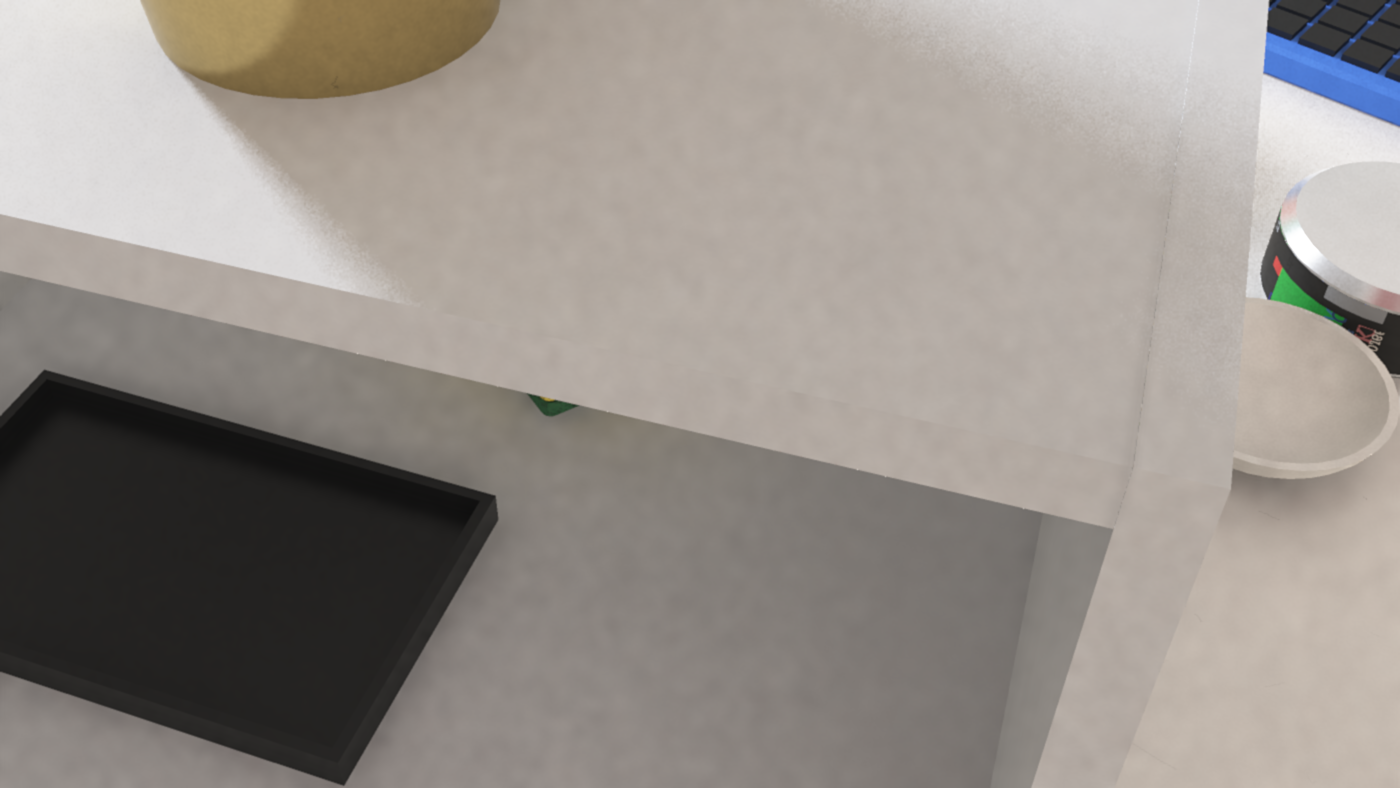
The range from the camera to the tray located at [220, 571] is 438 millimetres.
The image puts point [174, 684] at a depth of 410 millimetres.
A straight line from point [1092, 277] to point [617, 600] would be 245 millimetres long.
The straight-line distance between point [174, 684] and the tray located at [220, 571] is 39 millimetres.
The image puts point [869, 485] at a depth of 470 millimetres.
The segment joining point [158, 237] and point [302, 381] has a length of 283 millimetres.
